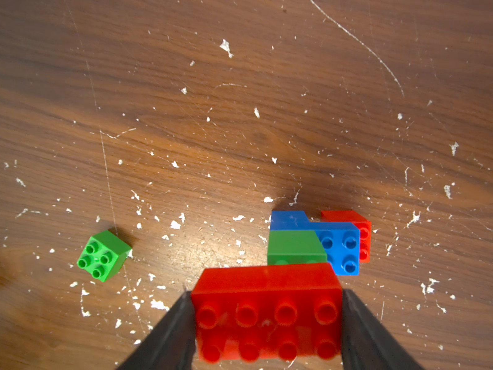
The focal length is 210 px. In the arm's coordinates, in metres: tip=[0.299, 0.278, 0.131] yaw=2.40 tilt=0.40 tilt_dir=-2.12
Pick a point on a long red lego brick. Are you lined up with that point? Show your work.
Long red lego brick: at (267, 311)
Going straight down, the gripper lands at: (263, 305)
Error right in the picture ≈ 0.002 m
Error up in the picture ≈ 0.005 m, after correcting for the viewing angle (in raw pixels, the point is below the landing spot)
Picture right, in the arm's axes = (cos(yaw), sin(yaw)) = (cos(2.40), sin(2.40)) = (-0.737, 0.675)
Picture up, in the arm's axes = (-sin(yaw), cos(yaw)) = (-0.675, -0.737)
Move = error right × picture right + error up × picture up = 0.002 × (-0.737, 0.675) + 0.005 × (-0.675, -0.737) = (-0.005, -0.002) m
New position = tip + move = (0.299, 0.278) + (-0.005, -0.002) = (0.294, 0.276) m
Distance to move = √((-0.005)² + (-0.002)²) = 0.005 m
Lined up (within 0.02 m)? 0.005 < 0.02, so yes
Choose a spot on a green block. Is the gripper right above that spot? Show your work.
Green block: at (105, 253)
Going straight down, the gripper lands at: (263, 305)
Error right in the picture ≈ -0.159 m
Error up in the picture ≈ -0.018 m, after correcting for the viewing angle (in raw pixels, the point is above the landing spot)
Picture right, in the arm's axes = (cos(yaw), sin(yaw)) = (cos(2.40), sin(2.40)) = (-0.737, 0.675)
Picture up, in the arm's axes = (-sin(yaw), cos(yaw)) = (-0.675, -0.737)
Move = error right × picture right + error up × picture up = -0.159 × (-0.737, 0.675) + (-0.018) × (-0.675, -0.737) = (0.129, -0.094) m
New position = tip + move = (0.299, 0.278) + (0.129, -0.094) = (0.428, 0.184) m
Distance to move = √(0.129² + (-0.094)²) = 0.160 m
Lined up (within 0.02 m)? 0.160 ≥ 0.02, so no
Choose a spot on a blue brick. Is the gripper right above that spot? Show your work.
Blue brick: at (339, 235)
Going straight down, the gripper lands at: (263, 305)
Error right in the picture ≈ 0.048 m
Error up in the picture ≈ 0.016 m
Picture right, in the arm's axes = (cos(yaw), sin(yaw)) = (cos(2.40), sin(2.40)) = (-0.737, 0.675)
Picture up, in the arm's axes = (-sin(yaw), cos(yaw)) = (-0.675, -0.737)
Move = error right × picture right + error up × picture up = 0.048 × (-0.737, 0.675) + 0.016 × (-0.675, -0.737) = (-0.046, 0.021) m
New position = tip + move = (0.299, 0.278) + (-0.046, 0.021) = (0.253, 0.299) m
Distance to move = √((-0.046)² + 0.021²) = 0.051 m
Lined up (within 0.02 m)? 0.051 ≥ 0.02, so no
